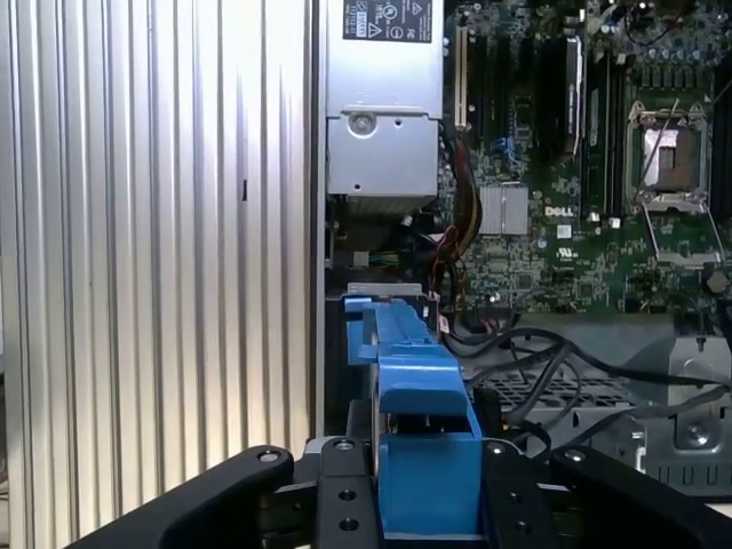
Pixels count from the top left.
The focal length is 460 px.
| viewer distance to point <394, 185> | 26 cm |
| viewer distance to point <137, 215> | 41 cm |
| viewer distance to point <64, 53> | 40 cm |
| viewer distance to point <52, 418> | 41 cm |
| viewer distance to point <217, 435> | 42 cm |
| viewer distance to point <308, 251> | 42 cm |
